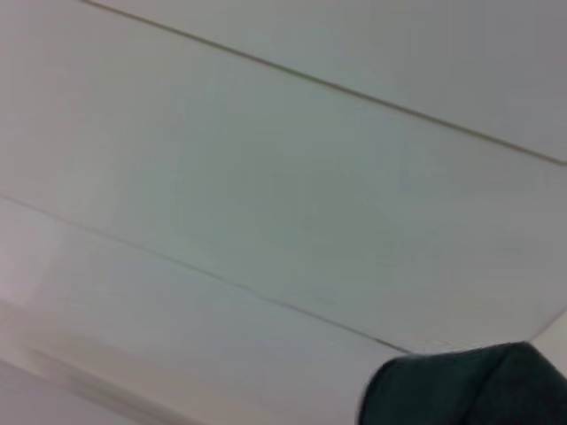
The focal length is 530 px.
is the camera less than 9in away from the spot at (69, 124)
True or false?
false
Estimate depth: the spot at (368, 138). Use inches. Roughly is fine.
18in
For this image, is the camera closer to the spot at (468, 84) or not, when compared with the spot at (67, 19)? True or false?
true
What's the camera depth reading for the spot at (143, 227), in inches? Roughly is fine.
26in
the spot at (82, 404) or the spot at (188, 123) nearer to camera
the spot at (188, 123)
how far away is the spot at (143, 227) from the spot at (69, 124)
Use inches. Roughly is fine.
6in
